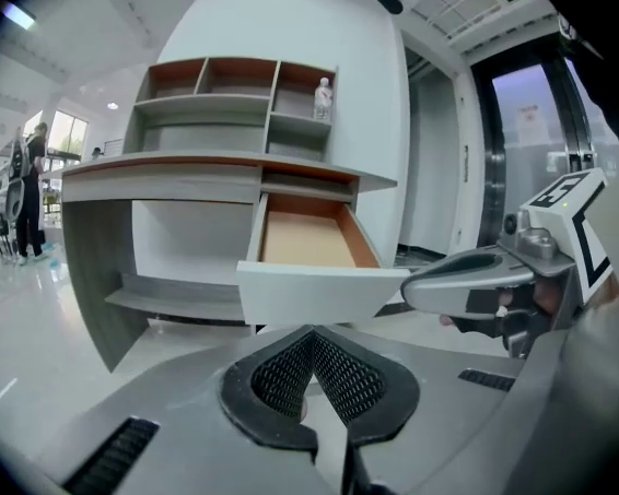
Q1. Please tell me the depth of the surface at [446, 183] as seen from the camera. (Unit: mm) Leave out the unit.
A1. 1455

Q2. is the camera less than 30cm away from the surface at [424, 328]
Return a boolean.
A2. False

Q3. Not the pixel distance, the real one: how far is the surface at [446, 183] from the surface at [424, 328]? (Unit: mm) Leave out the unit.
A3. 1766

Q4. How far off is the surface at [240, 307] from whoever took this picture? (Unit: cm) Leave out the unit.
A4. 51.5

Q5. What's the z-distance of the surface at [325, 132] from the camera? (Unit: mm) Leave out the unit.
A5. 608

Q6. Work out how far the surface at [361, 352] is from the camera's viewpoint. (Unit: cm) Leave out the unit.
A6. 7.2

